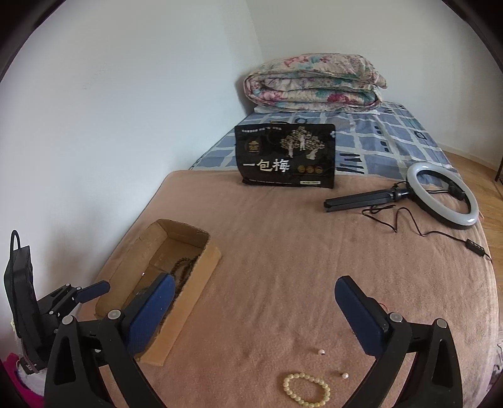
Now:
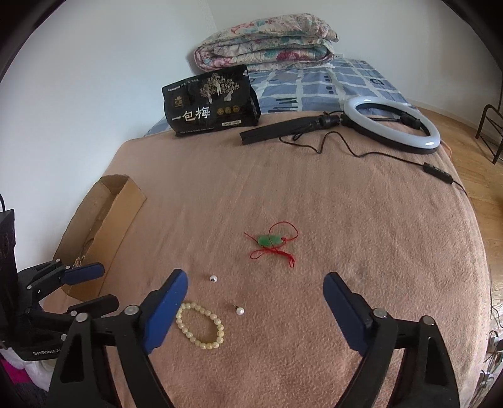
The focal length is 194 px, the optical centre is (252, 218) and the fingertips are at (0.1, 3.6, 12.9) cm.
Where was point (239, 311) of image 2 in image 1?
[344, 376]
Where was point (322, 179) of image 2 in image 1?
[400, 260]
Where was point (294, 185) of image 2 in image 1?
[380, 265]
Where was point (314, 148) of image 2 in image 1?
[391, 226]
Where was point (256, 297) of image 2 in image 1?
[356, 364]
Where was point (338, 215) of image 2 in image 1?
[412, 294]
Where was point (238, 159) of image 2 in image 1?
[326, 229]
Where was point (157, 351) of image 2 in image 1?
out of view
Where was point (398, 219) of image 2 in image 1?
[448, 294]
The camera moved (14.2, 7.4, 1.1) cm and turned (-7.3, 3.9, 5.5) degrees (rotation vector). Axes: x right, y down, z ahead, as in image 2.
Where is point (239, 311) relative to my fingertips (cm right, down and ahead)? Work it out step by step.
In image 1: (344, 376)
Lens distortion: too large to triangulate
Estimated depth ~ 19.2 cm
Right of the camera ~ -1.4 cm
Down from the camera ~ 10.1 cm
From the fingertips = (right, down, depth) - fingertips = (-1.4, 10.1, 19.2) - (0.1, 3.6, 12.9) = (-1.5, 6.5, 6.3) cm
If I closed now, would that point be between the fingertips? no
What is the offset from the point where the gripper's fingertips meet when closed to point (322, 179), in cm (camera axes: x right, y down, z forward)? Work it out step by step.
In image 1: (400, 260)
Lens distortion: too large to triangulate
Estimated depth ~ 27.7 cm
Right of the camera ~ 10.6 cm
Down from the camera ~ -5.8 cm
From the fingertips = (right, down, depth) - fingertips = (10.6, -5.8, 27.7) - (0.1, 3.6, 12.9) = (10.5, -9.4, 14.8) cm
If I closed now, would that point be between the fingertips? no
